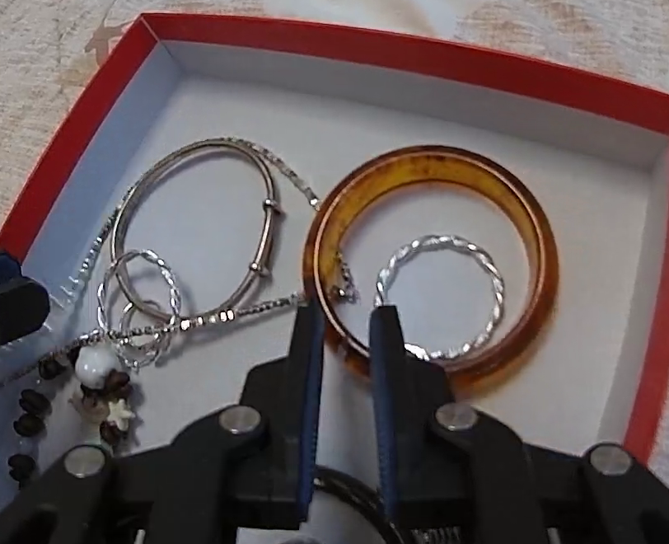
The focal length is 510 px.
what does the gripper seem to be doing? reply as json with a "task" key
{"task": "reaching into a box to pick up jewelry"}
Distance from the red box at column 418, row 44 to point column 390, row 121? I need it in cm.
About 3.5 centimeters apart.
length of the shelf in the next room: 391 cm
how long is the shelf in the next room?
the shelf in the next room is 391 cm long.
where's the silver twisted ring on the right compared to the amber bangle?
it's lying inside the amber bangle's loop.
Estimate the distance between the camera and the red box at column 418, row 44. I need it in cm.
13.9 centimeters, roughly.
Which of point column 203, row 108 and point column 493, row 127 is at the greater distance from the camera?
Point column 203, row 108, by depth.
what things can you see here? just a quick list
bangles, a thin chain, beaded jewelry, a box, black gripper jaws
